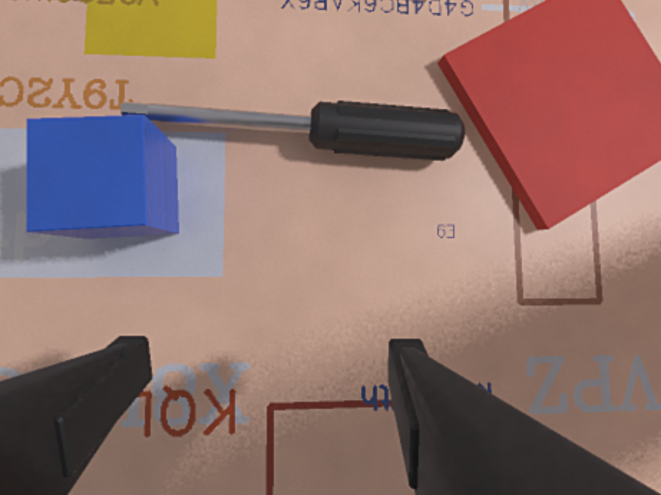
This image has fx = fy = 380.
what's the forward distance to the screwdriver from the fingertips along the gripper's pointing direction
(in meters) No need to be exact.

roughly 0.06m

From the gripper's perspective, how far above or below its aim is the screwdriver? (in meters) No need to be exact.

up 0.06m

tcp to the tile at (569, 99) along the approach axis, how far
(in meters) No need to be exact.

roughly 0.08m

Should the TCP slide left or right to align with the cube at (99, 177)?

left

